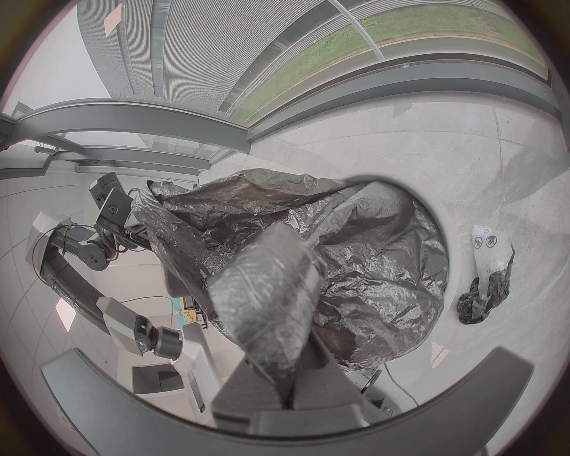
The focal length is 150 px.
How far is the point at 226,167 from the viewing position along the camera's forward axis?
4.153 ft

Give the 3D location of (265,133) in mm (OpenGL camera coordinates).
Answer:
(-100, 501, -719)

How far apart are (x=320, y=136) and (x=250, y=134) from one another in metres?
0.521

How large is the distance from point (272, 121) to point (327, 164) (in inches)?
15.73

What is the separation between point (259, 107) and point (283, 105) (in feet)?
0.426

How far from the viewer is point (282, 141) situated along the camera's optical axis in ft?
2.099

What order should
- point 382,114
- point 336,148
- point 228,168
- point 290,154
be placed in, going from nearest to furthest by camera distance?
point 382,114
point 336,148
point 290,154
point 228,168

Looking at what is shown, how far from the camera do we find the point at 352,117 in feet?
1.228

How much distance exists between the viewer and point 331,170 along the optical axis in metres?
0.453

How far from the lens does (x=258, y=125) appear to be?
0.732 metres

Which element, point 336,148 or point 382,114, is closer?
point 382,114

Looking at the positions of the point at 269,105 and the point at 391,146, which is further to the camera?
the point at 269,105

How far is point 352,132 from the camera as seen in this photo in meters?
0.383

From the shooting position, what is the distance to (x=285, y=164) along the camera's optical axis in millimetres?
626

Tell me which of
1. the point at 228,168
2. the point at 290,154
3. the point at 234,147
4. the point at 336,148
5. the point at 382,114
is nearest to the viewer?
the point at 382,114

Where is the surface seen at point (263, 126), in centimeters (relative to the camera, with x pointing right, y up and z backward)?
(-10.8, 52.3, -69.1)

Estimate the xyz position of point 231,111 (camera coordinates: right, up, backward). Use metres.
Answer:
(-0.273, 0.604, -0.639)

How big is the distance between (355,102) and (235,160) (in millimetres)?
957

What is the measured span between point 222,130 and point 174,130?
26.9 centimetres

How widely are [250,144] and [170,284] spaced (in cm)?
87.3

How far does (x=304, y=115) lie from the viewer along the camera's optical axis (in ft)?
1.653

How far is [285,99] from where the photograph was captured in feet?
1.706

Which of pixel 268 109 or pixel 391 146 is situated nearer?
pixel 391 146
